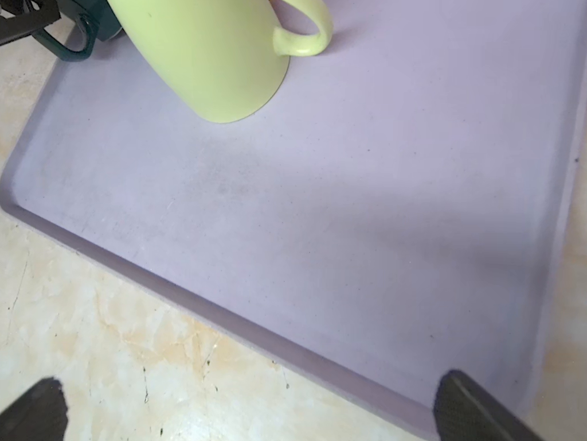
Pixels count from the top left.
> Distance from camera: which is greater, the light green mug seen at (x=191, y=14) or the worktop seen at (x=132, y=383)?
worktop
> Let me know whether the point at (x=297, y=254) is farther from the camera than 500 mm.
no
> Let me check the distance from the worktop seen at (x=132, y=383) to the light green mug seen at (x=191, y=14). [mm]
199
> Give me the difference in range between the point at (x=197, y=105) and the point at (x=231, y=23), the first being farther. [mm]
45
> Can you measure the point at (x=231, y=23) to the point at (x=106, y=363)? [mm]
206
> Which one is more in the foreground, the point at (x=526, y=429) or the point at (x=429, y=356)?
point at (x=526, y=429)
